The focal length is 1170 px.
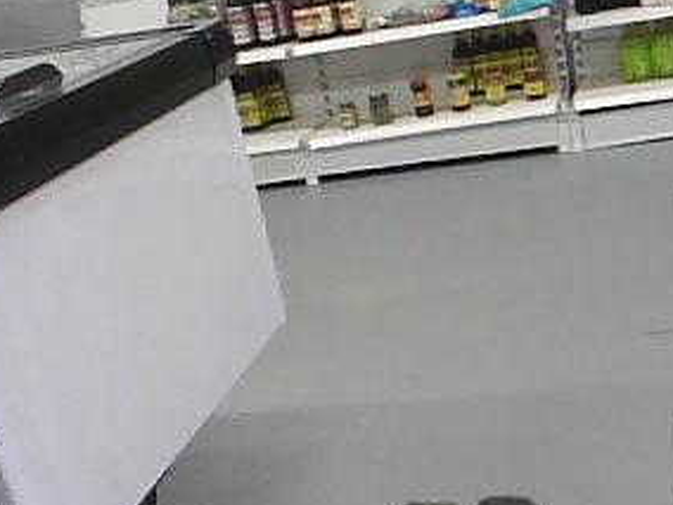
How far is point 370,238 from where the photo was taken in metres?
3.45

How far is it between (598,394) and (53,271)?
1201 millimetres

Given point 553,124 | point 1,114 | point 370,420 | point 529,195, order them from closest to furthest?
1. point 1,114
2. point 370,420
3. point 529,195
4. point 553,124

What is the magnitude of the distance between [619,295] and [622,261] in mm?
211

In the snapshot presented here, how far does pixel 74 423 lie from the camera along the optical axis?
1.38 m

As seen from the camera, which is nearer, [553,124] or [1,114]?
[1,114]

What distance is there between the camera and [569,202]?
337.7cm

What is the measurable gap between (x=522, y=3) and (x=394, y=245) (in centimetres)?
107.0

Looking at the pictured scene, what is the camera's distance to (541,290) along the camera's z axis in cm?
277.7

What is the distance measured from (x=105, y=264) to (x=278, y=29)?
9.261 ft

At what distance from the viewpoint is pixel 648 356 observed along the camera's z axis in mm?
2314

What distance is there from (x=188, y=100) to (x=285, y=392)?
0.96 metres

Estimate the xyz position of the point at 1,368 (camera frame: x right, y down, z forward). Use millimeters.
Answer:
(-346, 122, 1261)

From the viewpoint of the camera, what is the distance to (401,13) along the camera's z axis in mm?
4107

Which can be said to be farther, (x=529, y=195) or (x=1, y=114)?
(x=529, y=195)

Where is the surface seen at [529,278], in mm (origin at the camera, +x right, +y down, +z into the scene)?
(478, 65, 2876)

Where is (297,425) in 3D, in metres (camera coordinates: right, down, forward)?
(-0.079, 0.350, 2.367)

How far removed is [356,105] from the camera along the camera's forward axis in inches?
166.49

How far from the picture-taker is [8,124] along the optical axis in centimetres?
130.7

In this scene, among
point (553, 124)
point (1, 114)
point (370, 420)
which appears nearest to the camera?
point (1, 114)

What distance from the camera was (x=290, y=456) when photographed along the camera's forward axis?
2239 mm

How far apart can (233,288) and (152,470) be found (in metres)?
0.37
